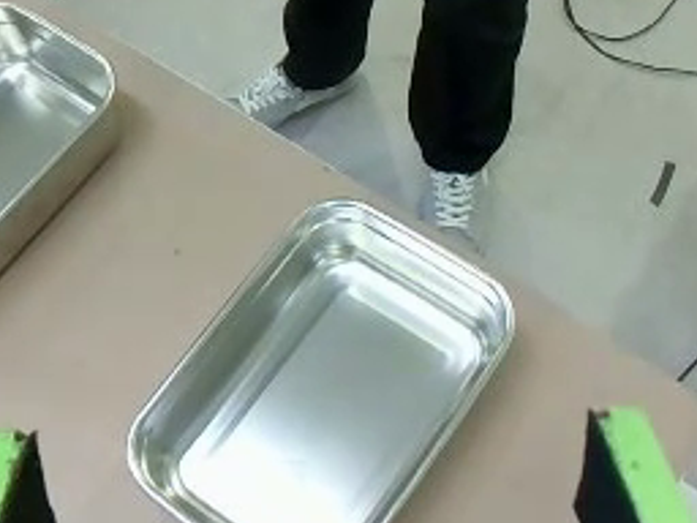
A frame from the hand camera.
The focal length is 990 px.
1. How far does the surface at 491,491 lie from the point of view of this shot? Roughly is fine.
Around 0.50 m
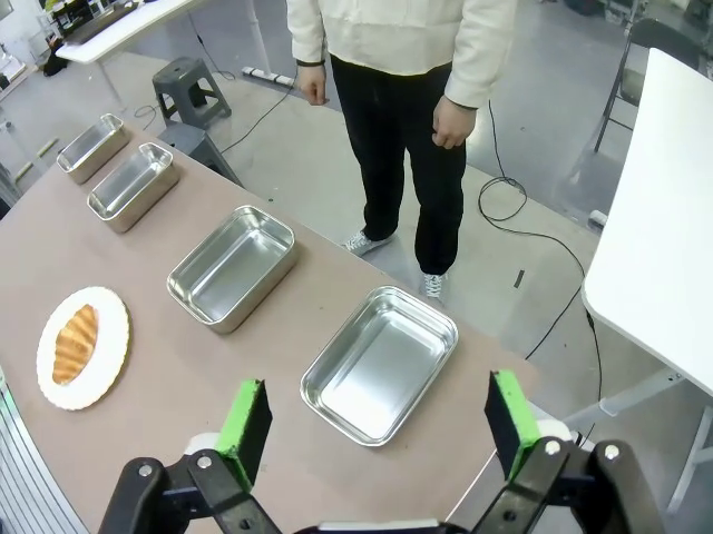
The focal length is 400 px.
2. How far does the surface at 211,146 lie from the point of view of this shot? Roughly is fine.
Around 1.57 m
